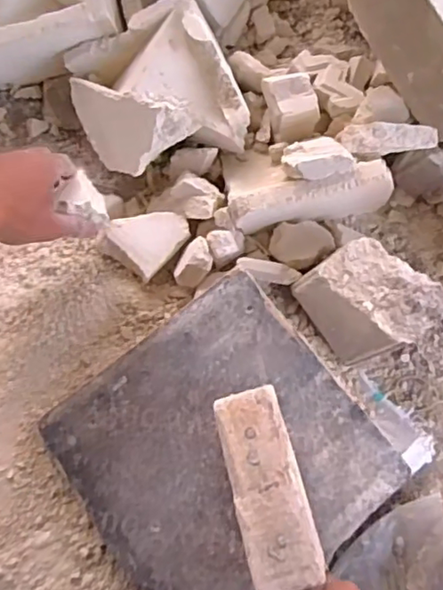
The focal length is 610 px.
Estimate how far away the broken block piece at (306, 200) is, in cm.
65.0
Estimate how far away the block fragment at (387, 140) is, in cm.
63.7
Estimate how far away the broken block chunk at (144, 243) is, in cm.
64.3
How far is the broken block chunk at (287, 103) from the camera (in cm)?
68.9
